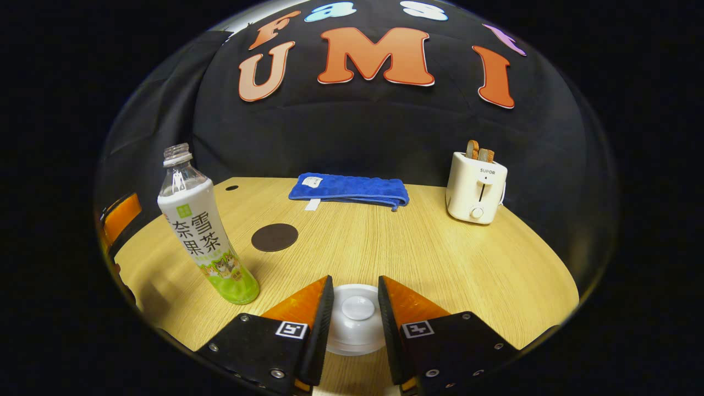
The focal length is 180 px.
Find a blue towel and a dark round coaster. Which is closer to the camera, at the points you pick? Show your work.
Blue towel: at (331, 187), depth ≈ 52.4 cm
Dark round coaster: at (275, 237), depth ≈ 30.9 cm
Depths: 30.9 < 52.4
Closer to the camera: dark round coaster
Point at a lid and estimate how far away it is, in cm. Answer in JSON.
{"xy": [355, 336], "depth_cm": 9.3}
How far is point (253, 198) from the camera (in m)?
0.495
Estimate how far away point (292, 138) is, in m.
0.594
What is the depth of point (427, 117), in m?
0.469
